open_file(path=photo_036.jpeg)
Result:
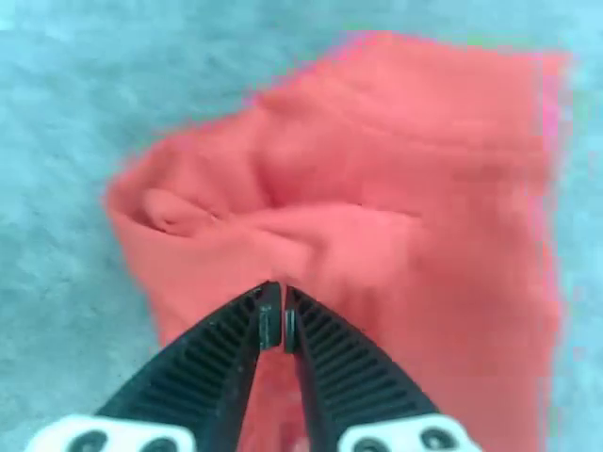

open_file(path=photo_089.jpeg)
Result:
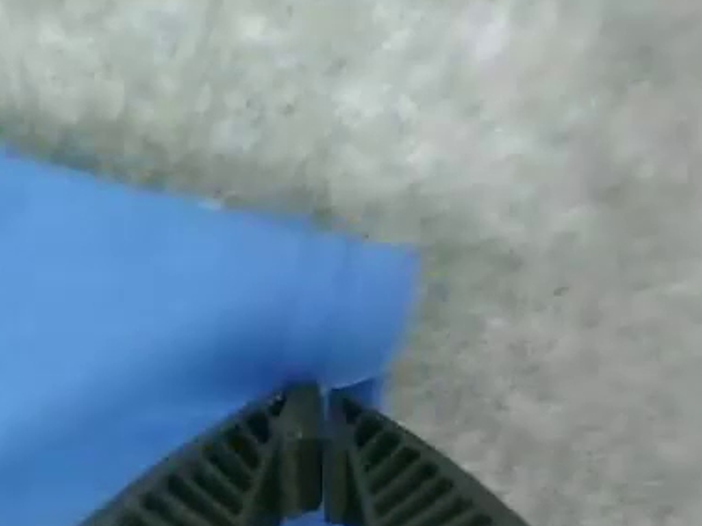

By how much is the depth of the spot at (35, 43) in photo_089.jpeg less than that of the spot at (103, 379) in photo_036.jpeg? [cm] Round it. 2 cm.
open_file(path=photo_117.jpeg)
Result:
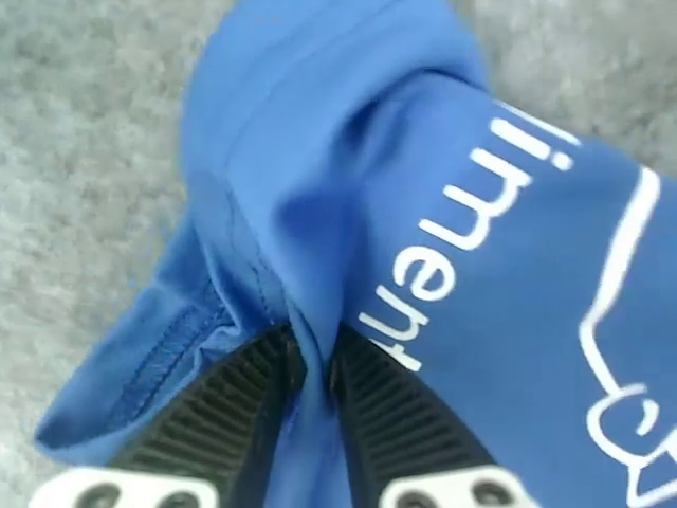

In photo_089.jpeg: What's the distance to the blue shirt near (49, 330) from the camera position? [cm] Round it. Approximately 13 cm.
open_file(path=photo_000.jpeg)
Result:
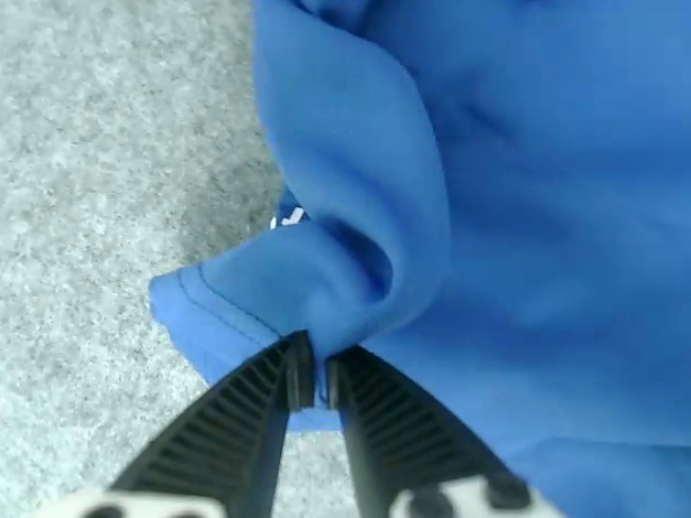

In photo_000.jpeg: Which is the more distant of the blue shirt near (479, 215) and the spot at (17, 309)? The spot at (17, 309).
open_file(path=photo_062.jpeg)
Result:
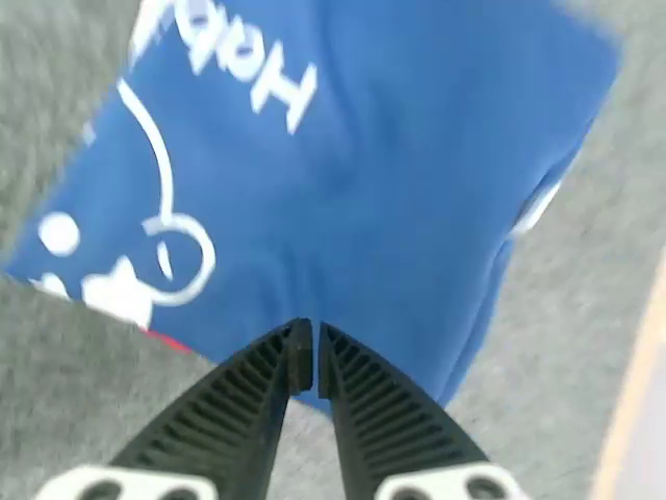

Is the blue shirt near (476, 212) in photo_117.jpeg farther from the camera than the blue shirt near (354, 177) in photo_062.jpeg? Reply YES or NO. NO.
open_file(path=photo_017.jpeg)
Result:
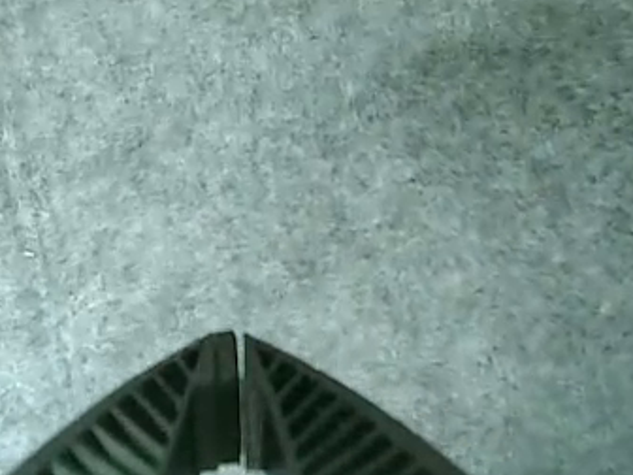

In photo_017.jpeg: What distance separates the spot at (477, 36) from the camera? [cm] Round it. Approximately 24 cm.
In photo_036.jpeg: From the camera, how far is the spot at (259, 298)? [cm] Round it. Approximately 13 cm.
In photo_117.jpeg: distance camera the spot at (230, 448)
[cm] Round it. Approximately 9 cm.
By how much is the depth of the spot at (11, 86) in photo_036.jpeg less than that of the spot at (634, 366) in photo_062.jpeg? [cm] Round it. 23 cm.
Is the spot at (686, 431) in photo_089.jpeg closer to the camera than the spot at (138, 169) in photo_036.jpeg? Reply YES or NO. NO.
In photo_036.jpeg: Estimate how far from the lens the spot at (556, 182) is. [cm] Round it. Approximately 15 cm.
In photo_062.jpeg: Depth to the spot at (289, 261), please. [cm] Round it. Approximately 19 cm.
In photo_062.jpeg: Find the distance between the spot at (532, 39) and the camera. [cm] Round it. Approximately 20 cm.
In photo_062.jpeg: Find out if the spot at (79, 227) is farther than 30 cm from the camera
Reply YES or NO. NO.
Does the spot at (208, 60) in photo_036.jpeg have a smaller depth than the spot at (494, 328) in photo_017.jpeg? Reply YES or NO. YES.
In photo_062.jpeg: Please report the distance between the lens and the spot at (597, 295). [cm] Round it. Approximately 33 cm.
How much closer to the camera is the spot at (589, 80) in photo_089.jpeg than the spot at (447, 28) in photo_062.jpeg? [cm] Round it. 3 cm.
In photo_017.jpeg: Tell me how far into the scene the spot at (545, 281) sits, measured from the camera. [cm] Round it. Approximately 24 cm.
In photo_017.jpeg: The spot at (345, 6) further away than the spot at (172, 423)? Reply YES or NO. YES.
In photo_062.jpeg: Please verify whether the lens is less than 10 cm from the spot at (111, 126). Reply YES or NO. NO.
